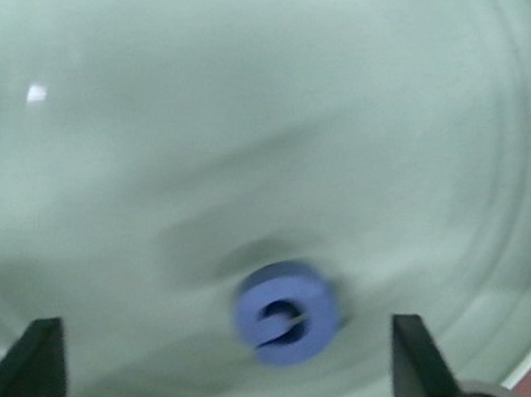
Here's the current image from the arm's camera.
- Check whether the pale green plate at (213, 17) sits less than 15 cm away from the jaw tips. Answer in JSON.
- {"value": true}
